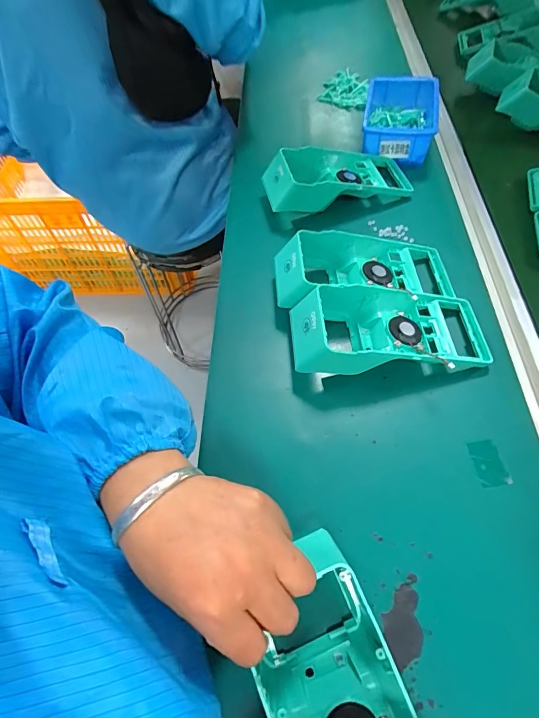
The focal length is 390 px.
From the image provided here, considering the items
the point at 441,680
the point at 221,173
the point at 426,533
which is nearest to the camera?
the point at 441,680

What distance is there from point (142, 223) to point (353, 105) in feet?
1.43

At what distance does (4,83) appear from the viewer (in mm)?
586

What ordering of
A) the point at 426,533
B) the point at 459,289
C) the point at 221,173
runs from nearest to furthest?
1. the point at 426,533
2. the point at 459,289
3. the point at 221,173

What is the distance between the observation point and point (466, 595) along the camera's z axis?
0.29 metres

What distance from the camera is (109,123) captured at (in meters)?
0.60

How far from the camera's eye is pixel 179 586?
202 mm

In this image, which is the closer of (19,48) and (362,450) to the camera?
(362,450)

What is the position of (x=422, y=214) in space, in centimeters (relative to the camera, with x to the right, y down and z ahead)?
(19.8, -18.7, 50.8)

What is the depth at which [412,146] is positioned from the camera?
536 millimetres

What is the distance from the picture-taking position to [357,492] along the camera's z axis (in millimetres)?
332

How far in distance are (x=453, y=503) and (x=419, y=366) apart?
128 mm

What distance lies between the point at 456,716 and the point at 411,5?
53.05 inches

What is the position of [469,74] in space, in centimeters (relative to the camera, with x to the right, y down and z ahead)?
(33.0, -46.9, 64.7)

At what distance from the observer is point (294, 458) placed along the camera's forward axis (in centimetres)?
35.7

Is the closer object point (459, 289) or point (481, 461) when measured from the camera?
point (481, 461)

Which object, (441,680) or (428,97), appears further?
(428,97)

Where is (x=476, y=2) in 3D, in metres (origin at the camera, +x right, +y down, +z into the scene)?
(0.444, -0.766, 0.844)

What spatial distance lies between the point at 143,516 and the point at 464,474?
0.26 meters

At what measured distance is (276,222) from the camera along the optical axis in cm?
50.7

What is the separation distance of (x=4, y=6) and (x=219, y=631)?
69.3 centimetres

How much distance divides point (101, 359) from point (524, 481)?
352 millimetres

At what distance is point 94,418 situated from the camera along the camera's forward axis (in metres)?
0.25
